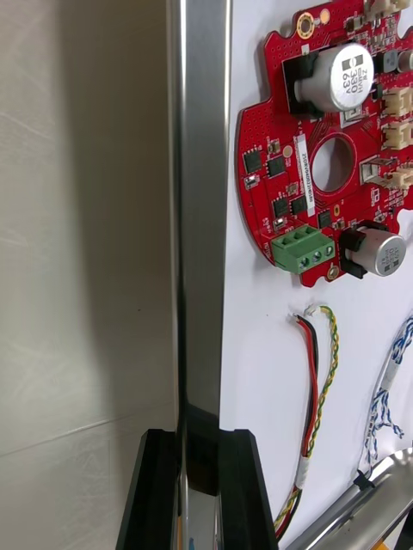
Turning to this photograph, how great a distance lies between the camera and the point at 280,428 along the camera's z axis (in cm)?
20.2

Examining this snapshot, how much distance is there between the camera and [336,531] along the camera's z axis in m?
0.289

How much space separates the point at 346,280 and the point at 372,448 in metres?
0.201

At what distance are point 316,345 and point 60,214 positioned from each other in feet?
0.485

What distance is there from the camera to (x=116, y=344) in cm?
12.2

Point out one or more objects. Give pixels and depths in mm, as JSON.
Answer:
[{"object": "board", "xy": [327, 145], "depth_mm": 140}]

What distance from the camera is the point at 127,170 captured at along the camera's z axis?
4.10 inches

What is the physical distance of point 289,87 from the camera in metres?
0.119

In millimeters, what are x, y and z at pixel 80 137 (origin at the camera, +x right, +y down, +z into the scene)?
(-33, -38, 94)

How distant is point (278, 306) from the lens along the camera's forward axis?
163 mm

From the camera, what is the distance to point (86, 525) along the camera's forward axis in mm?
143

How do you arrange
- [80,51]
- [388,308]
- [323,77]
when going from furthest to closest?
[388,308], [323,77], [80,51]

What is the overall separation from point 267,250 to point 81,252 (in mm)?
74

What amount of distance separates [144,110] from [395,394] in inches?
11.55

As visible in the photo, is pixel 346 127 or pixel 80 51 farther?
pixel 346 127

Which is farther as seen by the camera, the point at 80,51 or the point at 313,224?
the point at 313,224

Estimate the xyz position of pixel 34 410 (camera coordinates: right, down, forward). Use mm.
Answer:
(-55, 45, 112)

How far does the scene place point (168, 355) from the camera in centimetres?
13.6
